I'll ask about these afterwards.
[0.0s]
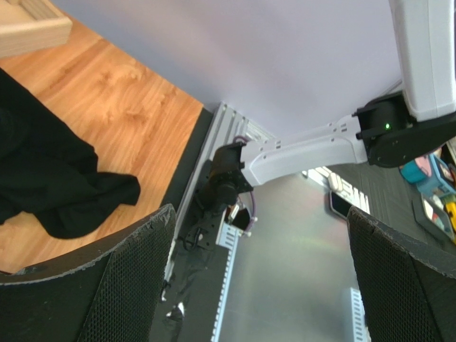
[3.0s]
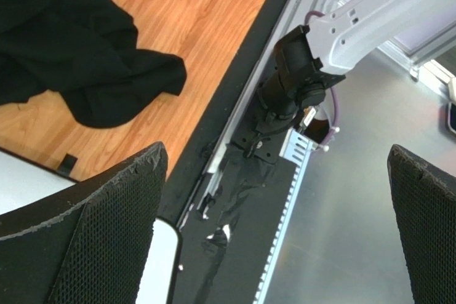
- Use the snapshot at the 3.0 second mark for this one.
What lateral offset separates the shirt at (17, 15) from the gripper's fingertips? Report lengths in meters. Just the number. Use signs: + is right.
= -0.252
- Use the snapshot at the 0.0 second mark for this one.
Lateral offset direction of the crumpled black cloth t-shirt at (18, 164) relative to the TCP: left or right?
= left
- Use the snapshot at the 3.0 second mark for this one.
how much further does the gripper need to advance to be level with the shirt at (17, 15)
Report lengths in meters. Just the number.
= 0.225
